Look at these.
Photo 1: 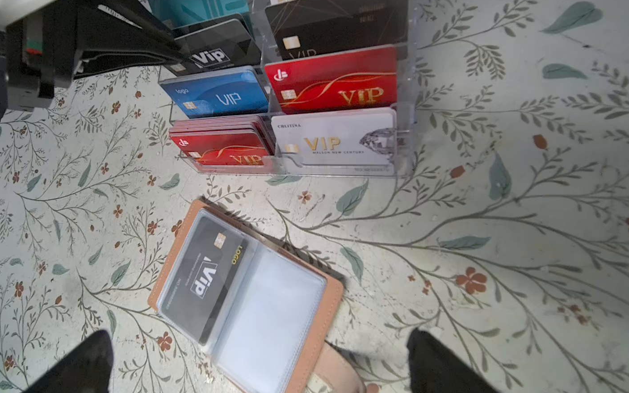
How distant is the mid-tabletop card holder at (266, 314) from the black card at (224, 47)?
My estimate is 19.6 centimetres.
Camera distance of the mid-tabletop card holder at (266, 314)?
The camera is 23.7 centimetres from the mid-tabletop card holder at (266, 314).
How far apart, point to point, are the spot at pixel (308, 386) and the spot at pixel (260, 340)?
Roughly 4.5 centimetres in a straight line.
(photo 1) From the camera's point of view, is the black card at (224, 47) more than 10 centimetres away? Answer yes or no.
Yes
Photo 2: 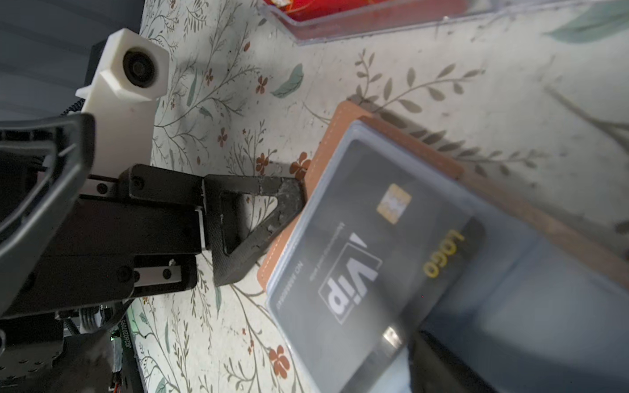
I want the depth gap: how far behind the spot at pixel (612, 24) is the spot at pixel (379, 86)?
4.4 centimetres, approximately.
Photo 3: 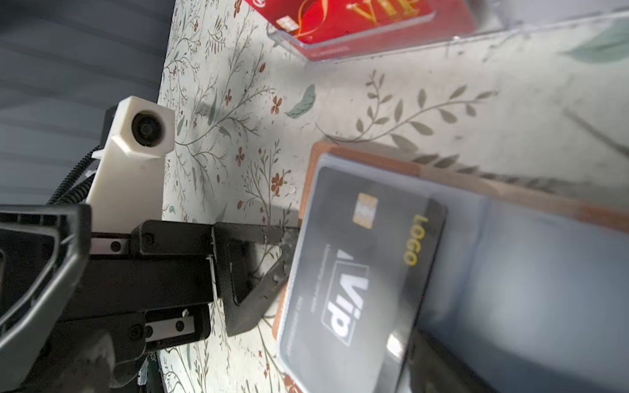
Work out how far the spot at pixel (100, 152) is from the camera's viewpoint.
The spot at pixel (100, 152) sits about 17.0 centimetres away.
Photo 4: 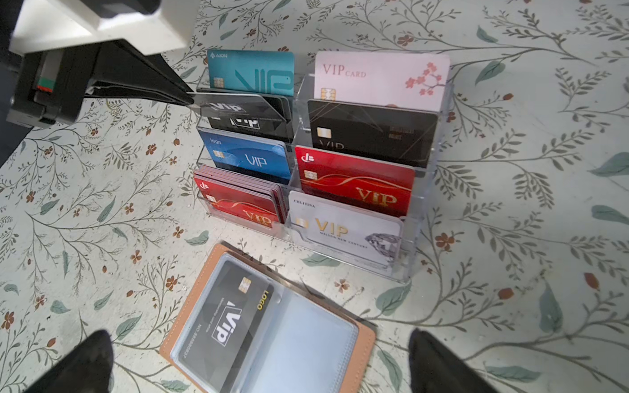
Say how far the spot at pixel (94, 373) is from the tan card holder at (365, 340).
About 19.6 centimetres, straight-line.
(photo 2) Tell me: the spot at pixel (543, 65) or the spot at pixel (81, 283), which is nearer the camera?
Pretty sure it's the spot at pixel (543, 65).
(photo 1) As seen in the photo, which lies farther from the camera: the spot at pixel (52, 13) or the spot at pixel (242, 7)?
I'd go with the spot at pixel (242, 7).
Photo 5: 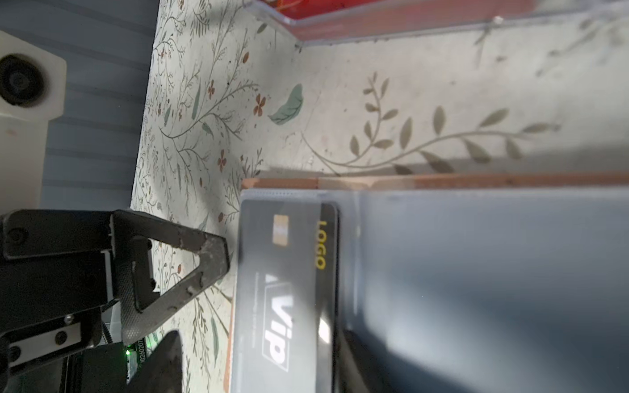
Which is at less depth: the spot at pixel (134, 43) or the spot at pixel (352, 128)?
The spot at pixel (352, 128) is nearer the lens.
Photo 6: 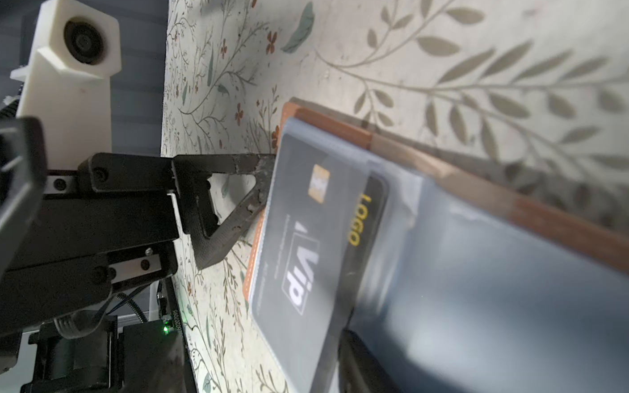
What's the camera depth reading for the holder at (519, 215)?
I'd say 6.7 centimetres.
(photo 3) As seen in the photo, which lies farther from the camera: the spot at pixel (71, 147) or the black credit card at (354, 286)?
It would be the spot at pixel (71, 147).
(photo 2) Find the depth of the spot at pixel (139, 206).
The spot at pixel (139, 206) sits about 15.5 centimetres away.
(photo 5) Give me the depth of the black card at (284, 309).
Around 11.8 centimetres.
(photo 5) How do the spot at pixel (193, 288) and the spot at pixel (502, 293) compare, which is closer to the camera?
The spot at pixel (502, 293) sits closer.
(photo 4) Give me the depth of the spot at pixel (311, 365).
The spot at pixel (311, 365) sits about 23.5 centimetres away.
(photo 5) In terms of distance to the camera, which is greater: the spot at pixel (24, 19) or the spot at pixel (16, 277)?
The spot at pixel (24, 19) is further away.
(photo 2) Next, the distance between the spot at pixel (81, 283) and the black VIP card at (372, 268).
Roughly 12.3 centimetres.
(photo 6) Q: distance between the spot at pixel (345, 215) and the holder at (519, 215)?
I'd say 4.4 centimetres.
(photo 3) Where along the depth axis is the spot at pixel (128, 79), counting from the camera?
Estimated at 49.3 centimetres.
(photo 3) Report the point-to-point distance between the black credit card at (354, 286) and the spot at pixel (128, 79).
My estimate is 56.6 centimetres.
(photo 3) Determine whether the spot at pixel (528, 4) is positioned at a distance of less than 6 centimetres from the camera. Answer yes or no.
No
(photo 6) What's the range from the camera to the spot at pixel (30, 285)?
About 10.0 centimetres.
